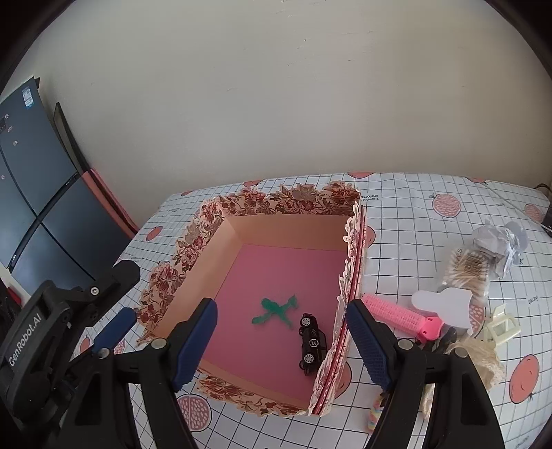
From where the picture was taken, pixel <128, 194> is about 41.9 in away.
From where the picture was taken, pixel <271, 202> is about 11.6 in away.
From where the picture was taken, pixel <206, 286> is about 12.5 in away.
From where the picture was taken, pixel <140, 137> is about 26.0 in away.
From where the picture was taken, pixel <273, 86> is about 15.9 in away.
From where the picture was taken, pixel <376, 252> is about 11.5 in away.
